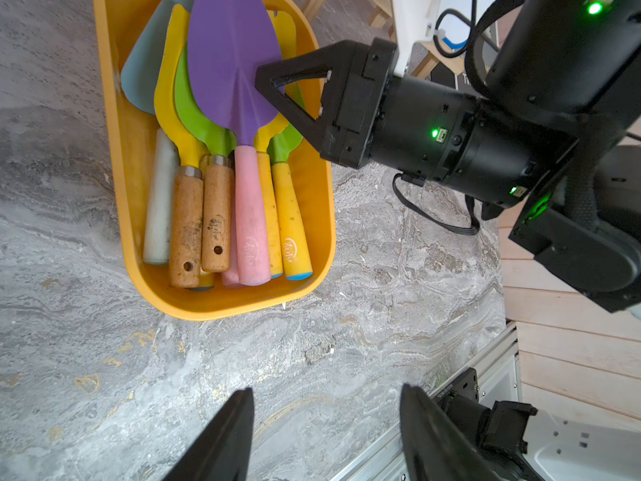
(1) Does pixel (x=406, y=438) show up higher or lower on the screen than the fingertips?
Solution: lower
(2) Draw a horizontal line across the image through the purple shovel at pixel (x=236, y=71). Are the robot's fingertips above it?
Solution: no
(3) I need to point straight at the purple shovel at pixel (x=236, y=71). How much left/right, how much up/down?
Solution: left by 6.7cm, up by 10.3cm
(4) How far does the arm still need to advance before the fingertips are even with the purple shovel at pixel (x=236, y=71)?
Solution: 17.3cm
